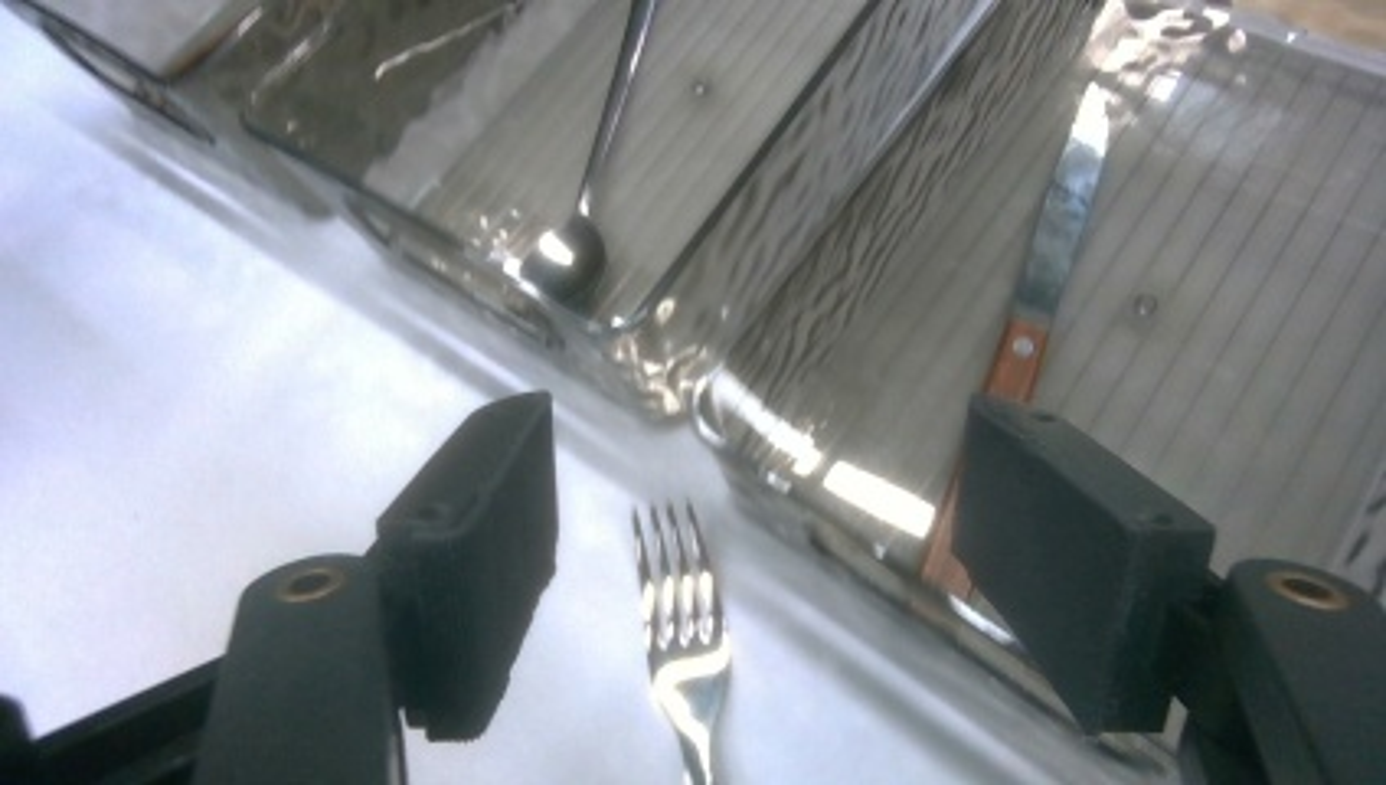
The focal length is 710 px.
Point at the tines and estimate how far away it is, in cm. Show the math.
Location: (675, 567)
Edges: (645, 647), (726, 638)
Apparent size = √((726 − 645)² + (647 − 638)²) = 81 px
Physical size ≈ 2.5 cm
Depth = focal length × physical size / apparent size = 710 × 2.5 / 81 = 21.9 cm
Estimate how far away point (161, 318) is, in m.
0.292
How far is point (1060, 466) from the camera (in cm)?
7.9
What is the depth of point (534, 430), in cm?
8.9
